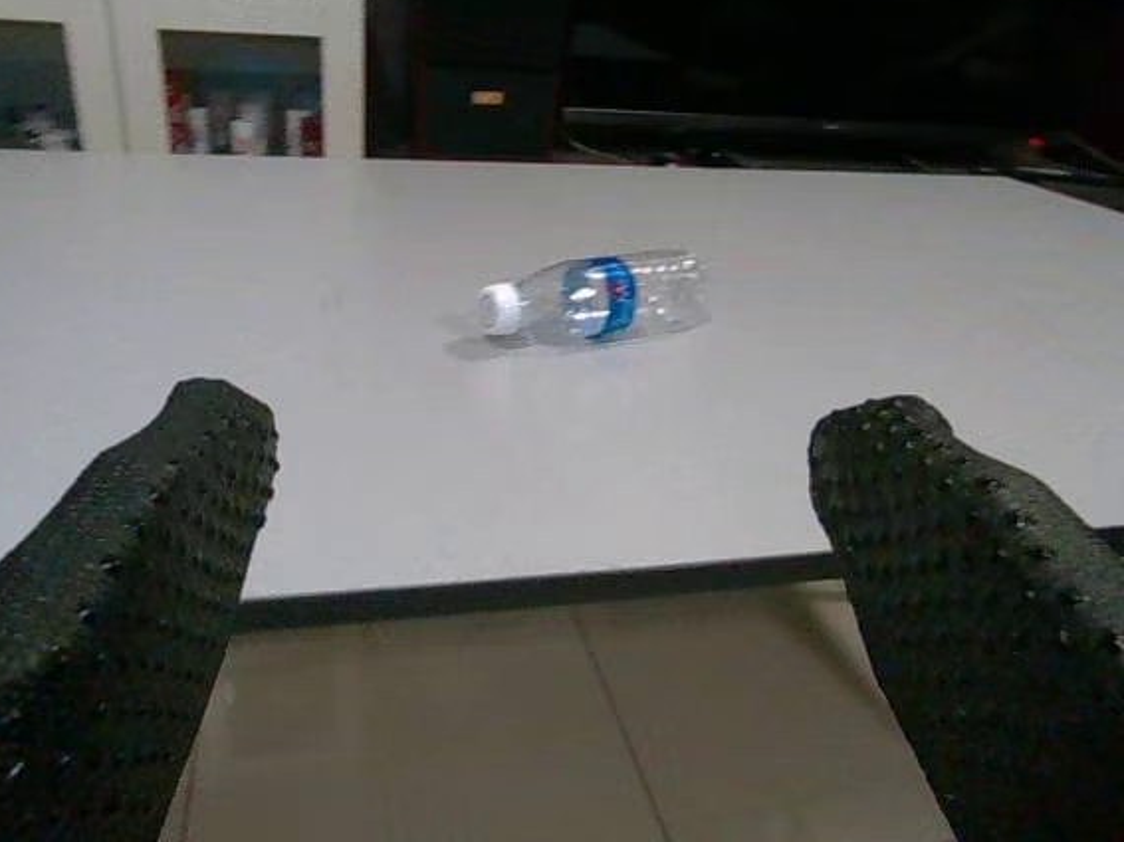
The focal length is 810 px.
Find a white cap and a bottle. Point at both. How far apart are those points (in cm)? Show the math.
White cap: at (500, 298), depth: about 44.7 cm
Bottle: at (651, 292), depth: about 48.1 cm
Gap in the image plane: about 9.0 cm
Depth gap = 48.1 - 44.7 = 3.4 cm
Straight-line distance = sqrt(gap in the image plane^2 + depth gap^2) = sqrt(9.0^2 + 3.4^2) = 9.6 cm
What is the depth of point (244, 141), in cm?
121.3
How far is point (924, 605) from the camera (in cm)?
8.0
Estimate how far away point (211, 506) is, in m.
0.082
